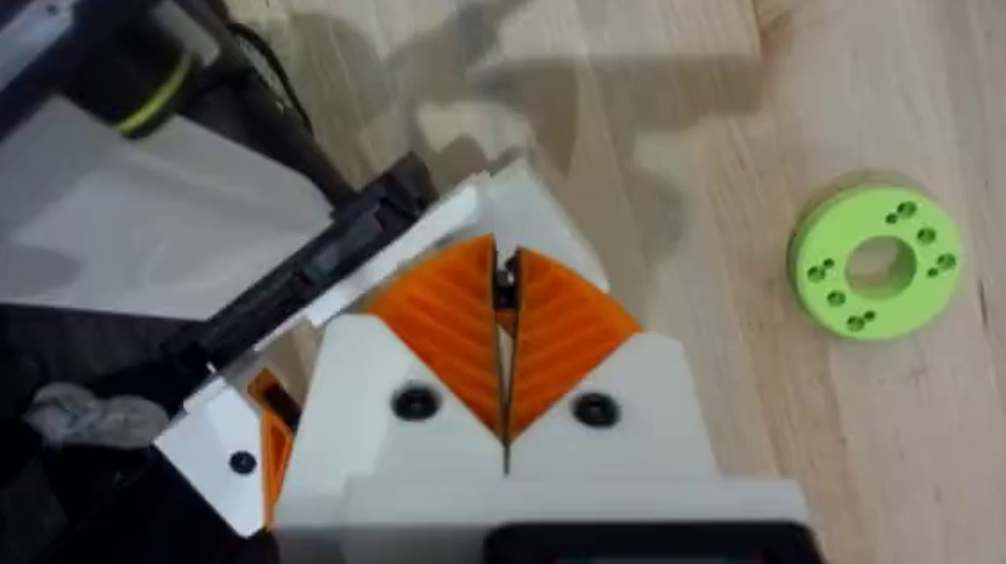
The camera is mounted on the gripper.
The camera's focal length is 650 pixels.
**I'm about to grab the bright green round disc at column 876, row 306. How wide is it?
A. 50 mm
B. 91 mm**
B. 91 mm

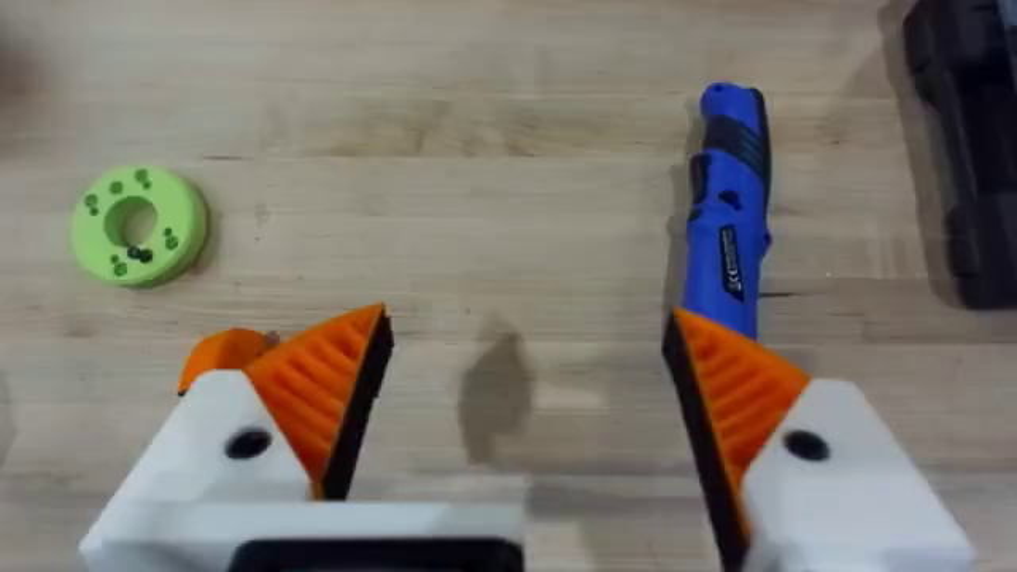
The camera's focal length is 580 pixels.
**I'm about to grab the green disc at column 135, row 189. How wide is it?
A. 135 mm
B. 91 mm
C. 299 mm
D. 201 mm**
B. 91 mm

